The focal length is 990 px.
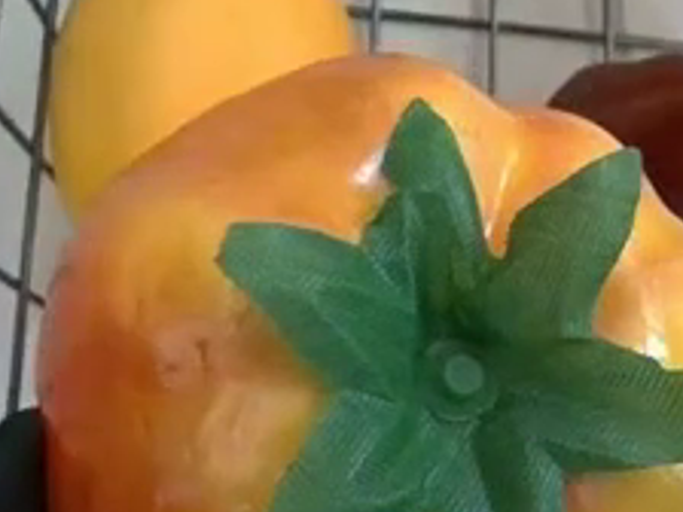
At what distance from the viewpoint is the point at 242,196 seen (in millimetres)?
91

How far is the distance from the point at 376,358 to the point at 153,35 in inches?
3.93

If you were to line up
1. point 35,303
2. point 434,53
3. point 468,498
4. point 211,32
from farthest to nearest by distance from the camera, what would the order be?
point 434,53 → point 35,303 → point 211,32 → point 468,498

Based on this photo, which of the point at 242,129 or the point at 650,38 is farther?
the point at 650,38

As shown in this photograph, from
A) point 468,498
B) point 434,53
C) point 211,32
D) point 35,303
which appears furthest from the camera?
point 434,53

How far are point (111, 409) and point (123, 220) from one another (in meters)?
0.02

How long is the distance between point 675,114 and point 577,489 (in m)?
0.10

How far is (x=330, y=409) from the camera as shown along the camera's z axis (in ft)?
0.27

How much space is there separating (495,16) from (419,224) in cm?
15.9

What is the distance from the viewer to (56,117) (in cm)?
17.5

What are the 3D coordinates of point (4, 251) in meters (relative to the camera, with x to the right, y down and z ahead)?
(-0.070, -0.001, 0.206)

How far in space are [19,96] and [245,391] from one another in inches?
5.95

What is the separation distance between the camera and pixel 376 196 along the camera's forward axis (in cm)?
9.1

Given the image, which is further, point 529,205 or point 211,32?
point 211,32

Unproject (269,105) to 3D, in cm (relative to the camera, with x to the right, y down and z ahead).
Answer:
(-0.7, -1.5, 10.0)

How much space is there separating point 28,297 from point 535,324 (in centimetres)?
14.2

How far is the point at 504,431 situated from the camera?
84 millimetres

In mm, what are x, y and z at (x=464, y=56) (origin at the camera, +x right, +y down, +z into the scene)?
(28, -46, 233)

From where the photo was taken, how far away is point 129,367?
87 mm

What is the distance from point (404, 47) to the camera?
231mm

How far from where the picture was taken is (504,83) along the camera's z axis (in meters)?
0.23

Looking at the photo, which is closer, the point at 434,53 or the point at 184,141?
the point at 184,141

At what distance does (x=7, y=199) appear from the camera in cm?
20.9
